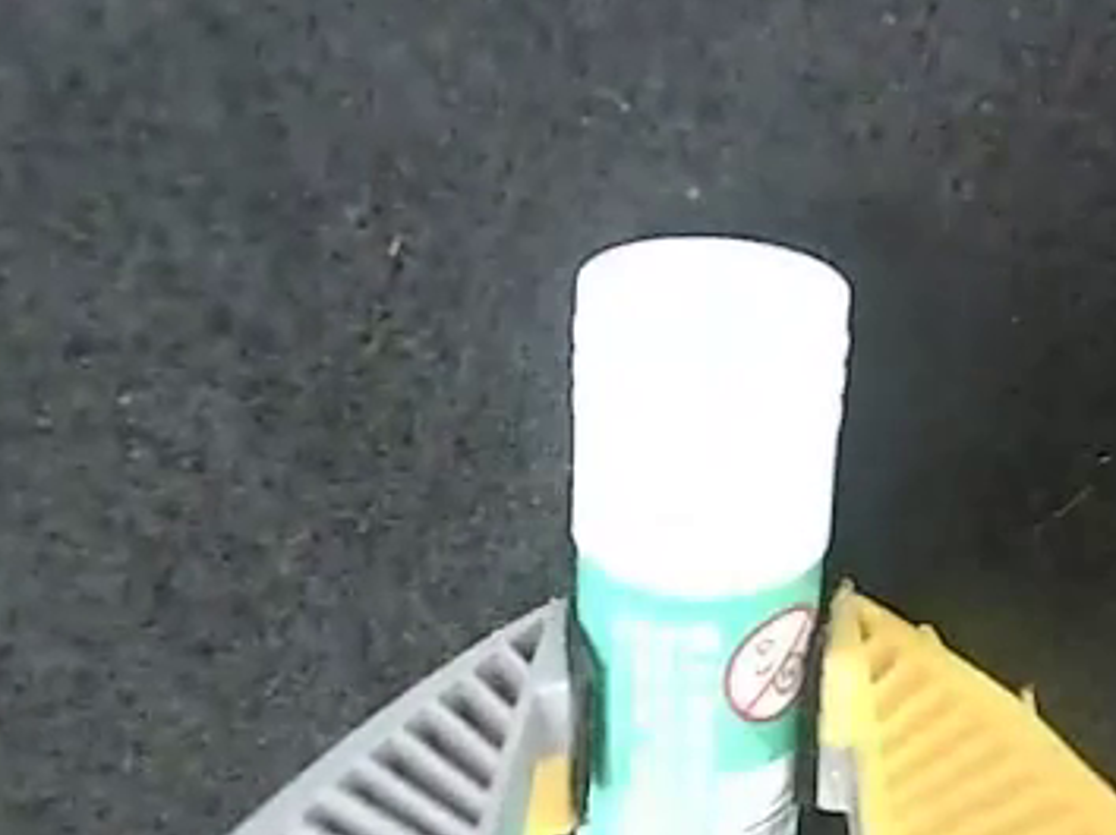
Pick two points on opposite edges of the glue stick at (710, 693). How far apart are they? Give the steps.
Actual size ≈ 1.9 cm
Opposite edges: (575, 693), (802, 693)
Apparent size = 802 - 575 = 227 px
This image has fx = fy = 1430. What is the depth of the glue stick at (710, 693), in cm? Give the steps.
Depth = focal length × actual size / apparent size = 1430 × 1.9 / 227 = 12.0 cm
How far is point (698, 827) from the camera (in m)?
0.121
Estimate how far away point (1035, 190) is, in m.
0.120
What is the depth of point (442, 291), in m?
0.124
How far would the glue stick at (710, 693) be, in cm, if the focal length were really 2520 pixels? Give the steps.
Depth = focal length × actual size / apparent size = 2520 × 1.9 / 227 = 21.1 cm
